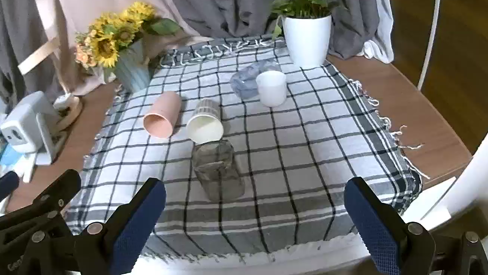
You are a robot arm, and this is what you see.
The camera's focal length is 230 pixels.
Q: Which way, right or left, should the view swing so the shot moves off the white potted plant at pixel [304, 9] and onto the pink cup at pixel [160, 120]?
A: left
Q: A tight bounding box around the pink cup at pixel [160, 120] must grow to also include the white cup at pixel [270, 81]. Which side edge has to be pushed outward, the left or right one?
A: right
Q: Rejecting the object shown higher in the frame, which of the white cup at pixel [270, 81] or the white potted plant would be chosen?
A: the white cup
